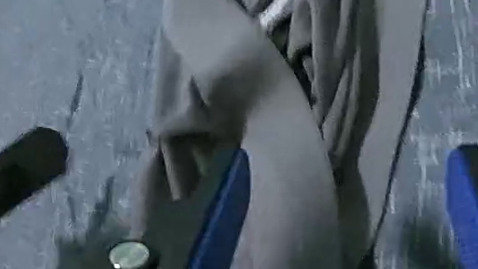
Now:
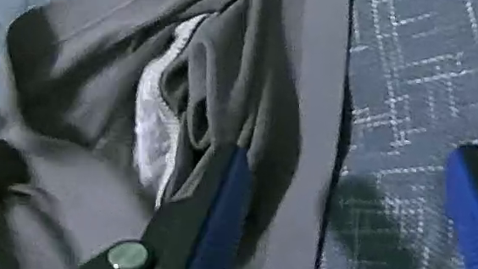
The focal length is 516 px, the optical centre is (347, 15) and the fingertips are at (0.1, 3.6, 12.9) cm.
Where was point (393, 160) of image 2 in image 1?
[458, 102]
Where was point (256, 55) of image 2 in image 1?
[352, 12]
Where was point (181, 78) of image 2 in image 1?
[283, 29]
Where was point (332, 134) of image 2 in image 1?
[406, 82]
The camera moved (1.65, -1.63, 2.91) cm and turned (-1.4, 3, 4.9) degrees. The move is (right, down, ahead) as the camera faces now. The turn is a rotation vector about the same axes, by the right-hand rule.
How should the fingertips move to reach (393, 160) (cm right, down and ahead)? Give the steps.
Match in image 1: (458, 102)
Lens distortion: small
Without the rotation = (458, 102) rotated by (1.4, -3, -4.9) degrees = (436, 80)
Disparity in y = 80 - 160 = -80 px
Pixels from centre = 80 - 15 = 65 px
Depth = (focal length · move down - pixels from centre · move ahead) / disparity = (516 · (-1.63) - 65 · 2.91) / (-80) = (-841.08 - 189.15) / (-80) = -1030.23 / (-80) = 12.9 cm
Right of the camera = (x - centre x) · depth / focal length = (393 - 347) · 12.9 / 516 = 1.1 cm
Down from the camera = (y - centre y) · depth / focal length = (160 - 15) · 12.9 / 516 = 3.6 cm
From the fingertips = (right, down, depth) - fingertips = (1.1, 3.6, 12.9) - (0.1, 3.6, 12.9) = (1.0, 0.0, 0.0) cm
Between the fingers? yes
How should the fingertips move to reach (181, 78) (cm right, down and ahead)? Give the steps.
Match in image 1: (283, 29)
Lens distortion: too large to triangulate
Estimated depth ≈ 16.1 cm
Right of the camera ≈ -5.4 cm
Down from the camera ≈ 2.0 cm
From the fingertips = (right, down, depth) - fingertips = (-5.4, 2.0, 16.1) - (0.1, 3.6, 12.9) = (-5.5, -1.6, 3.2) cm
Between the fingers? no
